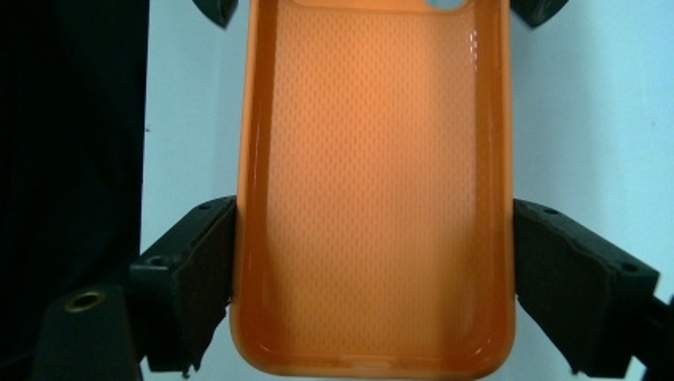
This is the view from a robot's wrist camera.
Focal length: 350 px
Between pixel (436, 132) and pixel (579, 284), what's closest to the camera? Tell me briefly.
Closer: pixel (579, 284)
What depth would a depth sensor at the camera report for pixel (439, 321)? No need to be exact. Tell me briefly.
Approximately 89 millimeters.
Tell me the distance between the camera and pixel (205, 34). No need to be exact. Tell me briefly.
181 millimeters.
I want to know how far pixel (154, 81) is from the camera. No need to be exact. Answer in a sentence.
It's 177 millimeters away.
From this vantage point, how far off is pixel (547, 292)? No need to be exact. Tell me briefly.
73 millimeters from the camera.
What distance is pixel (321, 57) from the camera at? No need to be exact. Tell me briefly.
99 millimeters, roughly.
